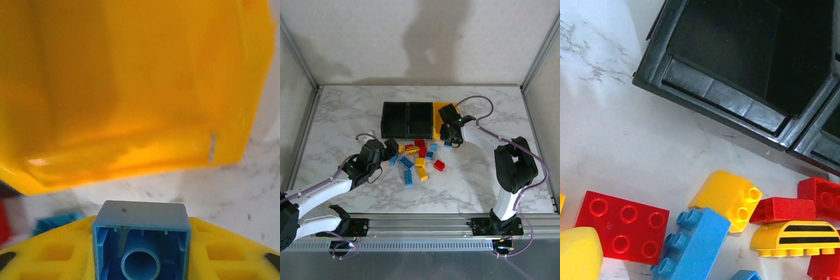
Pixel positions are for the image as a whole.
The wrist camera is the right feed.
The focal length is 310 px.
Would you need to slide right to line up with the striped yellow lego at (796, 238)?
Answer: yes
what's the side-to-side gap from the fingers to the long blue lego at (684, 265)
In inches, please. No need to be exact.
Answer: left by 1 inch
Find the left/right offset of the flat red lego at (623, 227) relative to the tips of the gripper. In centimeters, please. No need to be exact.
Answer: left by 6 centimeters
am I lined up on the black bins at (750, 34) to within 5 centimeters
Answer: yes
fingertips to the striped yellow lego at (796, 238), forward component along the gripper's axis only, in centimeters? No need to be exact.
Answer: 9 centimeters
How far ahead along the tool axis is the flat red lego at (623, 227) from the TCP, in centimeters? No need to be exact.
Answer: 5 centimeters
